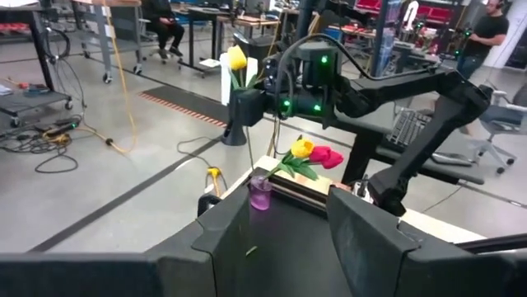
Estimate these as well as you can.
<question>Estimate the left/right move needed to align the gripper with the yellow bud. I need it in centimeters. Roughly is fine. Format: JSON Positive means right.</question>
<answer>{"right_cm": 5}</answer>
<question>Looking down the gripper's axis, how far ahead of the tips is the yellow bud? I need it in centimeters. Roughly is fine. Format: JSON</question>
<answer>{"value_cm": 37}</answer>
